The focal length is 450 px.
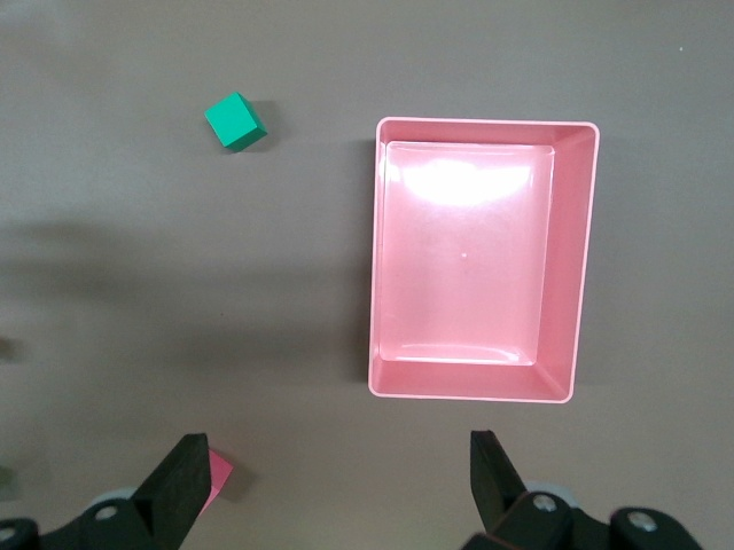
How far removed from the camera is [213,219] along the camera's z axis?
23.80 inches

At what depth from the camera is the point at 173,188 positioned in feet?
1.97

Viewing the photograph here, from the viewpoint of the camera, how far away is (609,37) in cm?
55.0

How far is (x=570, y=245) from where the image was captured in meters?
0.54

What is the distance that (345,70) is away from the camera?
1.863ft

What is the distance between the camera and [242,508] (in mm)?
675

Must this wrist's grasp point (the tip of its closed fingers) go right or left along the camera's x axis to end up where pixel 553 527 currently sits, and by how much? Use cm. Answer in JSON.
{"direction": "right", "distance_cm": 5.1}

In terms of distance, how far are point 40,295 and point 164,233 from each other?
20.9cm

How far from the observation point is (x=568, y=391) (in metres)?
0.53

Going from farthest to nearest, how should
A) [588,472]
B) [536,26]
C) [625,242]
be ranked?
[588,472] → [625,242] → [536,26]

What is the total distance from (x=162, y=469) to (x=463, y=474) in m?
0.61

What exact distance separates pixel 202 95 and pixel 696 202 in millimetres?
663

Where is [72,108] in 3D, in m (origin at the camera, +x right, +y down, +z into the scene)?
(-0.397, -0.226, 0.587)

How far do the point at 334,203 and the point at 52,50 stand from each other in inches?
16.50

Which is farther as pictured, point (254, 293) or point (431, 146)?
point (254, 293)

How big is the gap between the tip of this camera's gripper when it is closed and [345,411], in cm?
49.9

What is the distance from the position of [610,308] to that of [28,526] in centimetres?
64.9

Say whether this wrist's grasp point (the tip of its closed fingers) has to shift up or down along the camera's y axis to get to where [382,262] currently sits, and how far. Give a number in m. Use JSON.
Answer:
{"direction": "up", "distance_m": 0.079}

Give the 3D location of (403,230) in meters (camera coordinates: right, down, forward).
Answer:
(0.045, -0.062, 0.600)

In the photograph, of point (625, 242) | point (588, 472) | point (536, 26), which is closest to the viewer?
point (536, 26)

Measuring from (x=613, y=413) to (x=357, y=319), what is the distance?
0.39 meters

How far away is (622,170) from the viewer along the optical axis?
1.884ft

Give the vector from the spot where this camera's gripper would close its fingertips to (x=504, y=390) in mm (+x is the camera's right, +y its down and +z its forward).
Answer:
(181, 84, 399)

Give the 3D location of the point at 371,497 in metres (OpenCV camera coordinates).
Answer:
(0.002, 0.332, 0.663)

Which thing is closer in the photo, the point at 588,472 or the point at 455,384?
the point at 455,384

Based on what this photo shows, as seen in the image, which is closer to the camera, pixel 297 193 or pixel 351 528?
pixel 297 193

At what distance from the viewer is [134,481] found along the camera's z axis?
0.67 m
